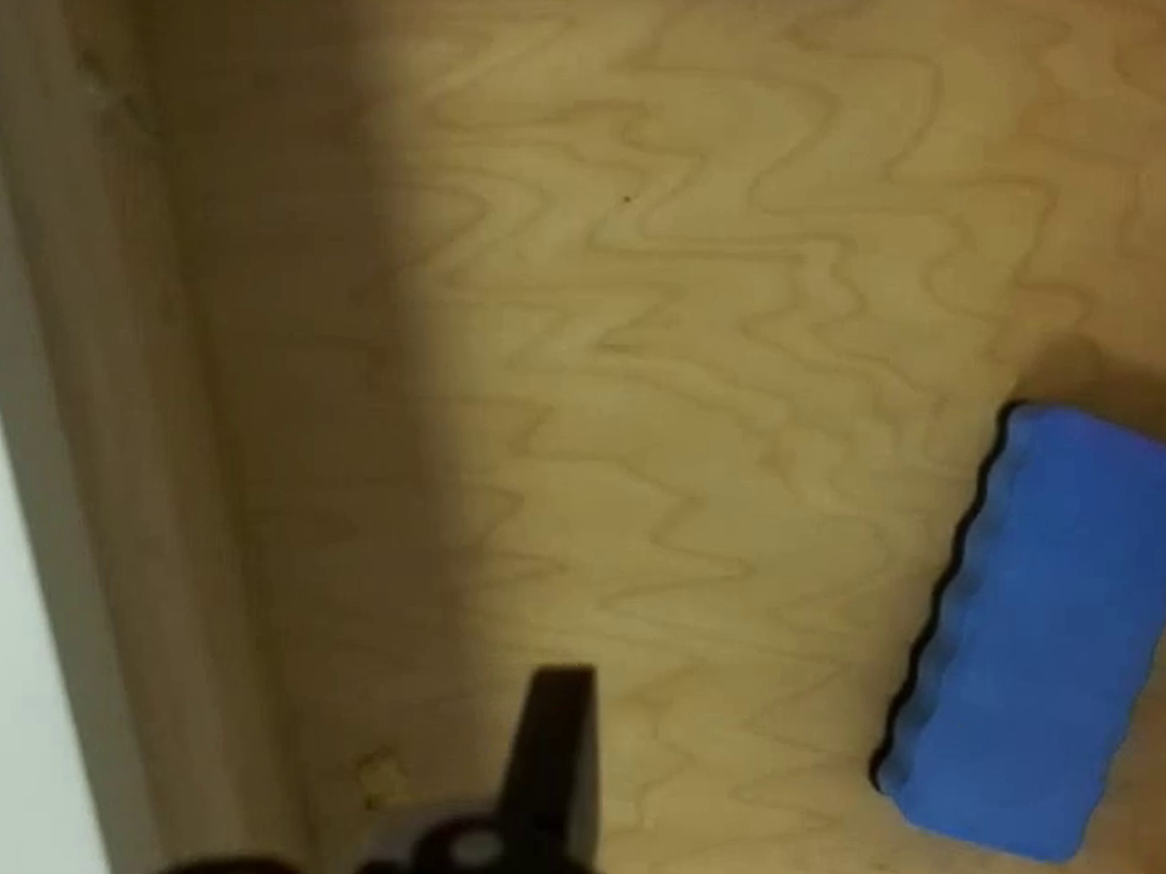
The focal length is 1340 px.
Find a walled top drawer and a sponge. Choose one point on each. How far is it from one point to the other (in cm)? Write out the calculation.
Walled top drawer: at (697, 271), depth ≈ 31.1 cm
Sponge: at (1046, 637), depth ≈ 32.3 cm
Difference in the image plane ≈ 12.0 cm
Depth difference = 32.3 - 31.1 = 1.2 cm
Total distance = √(difference in the image plane² + depth difference²) = √(12.0² + 1.2²) = 12.1 cm
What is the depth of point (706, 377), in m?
0.316
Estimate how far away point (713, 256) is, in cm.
31.1
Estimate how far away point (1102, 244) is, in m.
0.334
